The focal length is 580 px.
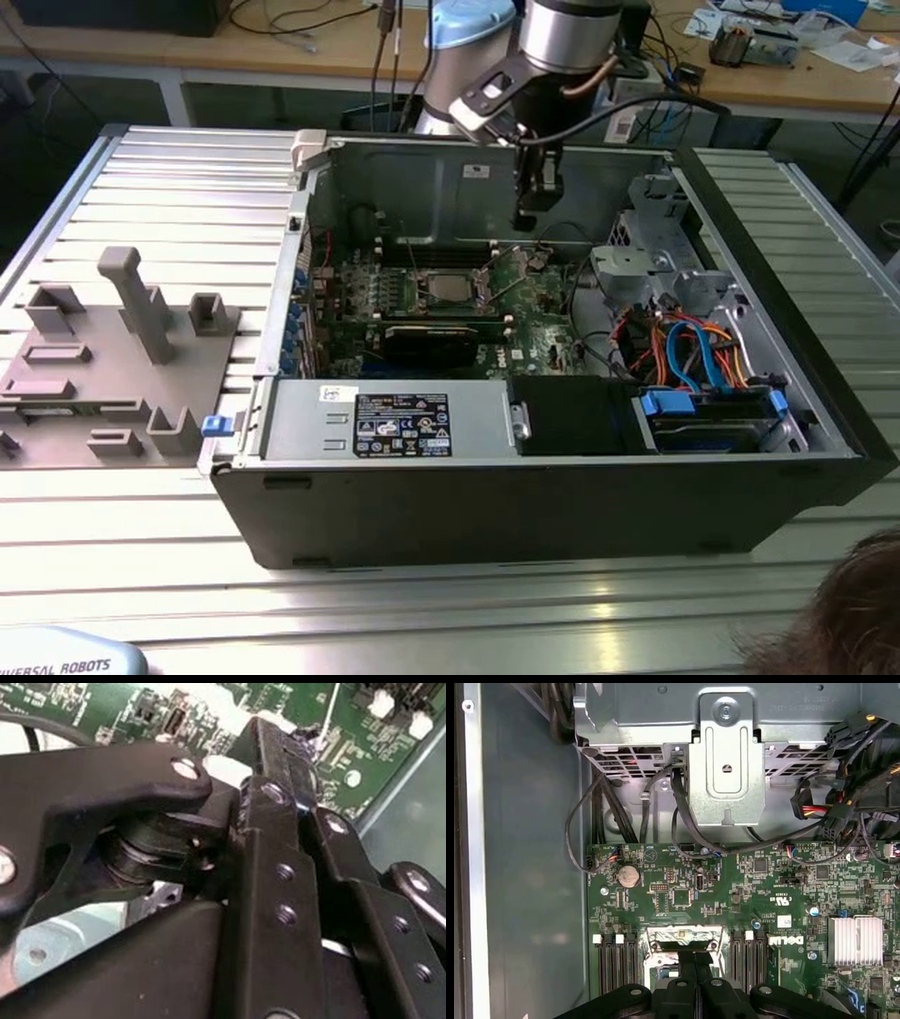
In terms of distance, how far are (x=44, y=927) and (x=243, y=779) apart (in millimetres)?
119

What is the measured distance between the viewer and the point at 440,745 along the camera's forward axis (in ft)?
0.83

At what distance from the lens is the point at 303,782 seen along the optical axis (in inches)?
5.62

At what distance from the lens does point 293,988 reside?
0.07 meters

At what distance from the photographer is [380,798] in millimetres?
279

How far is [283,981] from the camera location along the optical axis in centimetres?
7.1

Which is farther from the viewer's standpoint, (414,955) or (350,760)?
(350,760)

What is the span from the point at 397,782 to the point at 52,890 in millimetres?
209

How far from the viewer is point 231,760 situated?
0.490ft

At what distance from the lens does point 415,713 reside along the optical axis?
24.4 centimetres

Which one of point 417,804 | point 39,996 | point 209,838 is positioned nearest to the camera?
point 39,996

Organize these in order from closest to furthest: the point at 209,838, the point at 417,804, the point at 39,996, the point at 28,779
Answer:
1. the point at 39,996
2. the point at 28,779
3. the point at 209,838
4. the point at 417,804

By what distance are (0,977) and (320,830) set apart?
0.245 feet

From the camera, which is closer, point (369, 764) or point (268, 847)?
point (268, 847)

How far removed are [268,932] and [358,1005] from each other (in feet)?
0.06

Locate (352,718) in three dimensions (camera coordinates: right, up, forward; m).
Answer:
(0.058, 0.059, 0.257)

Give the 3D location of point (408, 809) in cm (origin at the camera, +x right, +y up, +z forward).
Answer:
(8.3, 1.9, 25.8)

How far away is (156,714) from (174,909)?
182 mm

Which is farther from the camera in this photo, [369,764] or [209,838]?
[369,764]

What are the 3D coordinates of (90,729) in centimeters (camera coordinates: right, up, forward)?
(-6.0, 5.5, 25.8)

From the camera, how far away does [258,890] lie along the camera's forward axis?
3.38 inches

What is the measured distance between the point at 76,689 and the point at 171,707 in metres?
0.04

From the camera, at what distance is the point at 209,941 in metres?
0.08
